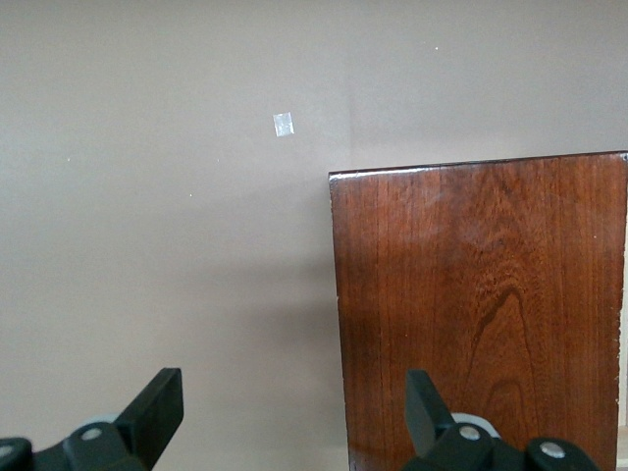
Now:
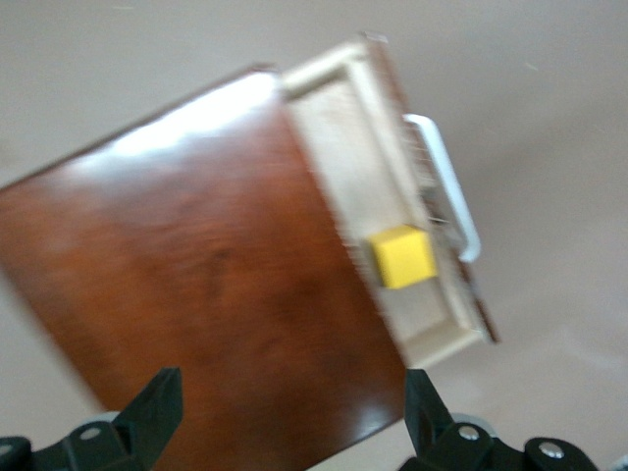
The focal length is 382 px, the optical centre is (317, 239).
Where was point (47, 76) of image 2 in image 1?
[357, 77]
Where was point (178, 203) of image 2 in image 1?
[505, 236]
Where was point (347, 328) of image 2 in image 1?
[586, 402]
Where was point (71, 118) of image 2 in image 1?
[357, 116]
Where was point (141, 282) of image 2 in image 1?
[440, 286]
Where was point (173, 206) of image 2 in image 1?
[500, 237]
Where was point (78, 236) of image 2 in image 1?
[413, 229]
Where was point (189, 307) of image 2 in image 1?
[465, 324]
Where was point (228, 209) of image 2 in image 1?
[543, 258]
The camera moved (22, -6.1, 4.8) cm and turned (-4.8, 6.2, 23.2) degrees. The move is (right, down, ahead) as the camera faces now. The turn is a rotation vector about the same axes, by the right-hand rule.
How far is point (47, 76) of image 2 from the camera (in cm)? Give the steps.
Match in image 1: (357, 77)
Lens distortion: small
Without the rotation = (357, 77) rotated by (4.8, -6.2, -23.2) degrees = (241, 43)
Parallax in x = 241 - 47 = 194 px
Pixels from centre = 241 - 317 = -76 px
Depth = (focal length * move right - pixels from centre * move ahead) / parallax = (382 * 22 - (-76) * 4.8) / 194 = (8404 - (-364.8)) / 194 = 8768.8 / 194 = 45.2 cm
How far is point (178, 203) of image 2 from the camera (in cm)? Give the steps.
Match in image 1: (505, 236)
Lens distortion: small
Without the rotation = (505, 236) rotated by (4.8, -6.2, -23.2) degrees = (437, 142)
Parallax in x = 437 - 178 = 259 px
Pixels from centre = 437 - 317 = 120 px
Depth = (focal length * move right - pixels from centre * move ahead) / parallax = (382 * 22 - 120 * 4.8) / 259 = (8404 - 576) / 259 = 7828 / 259 = 30.2 cm
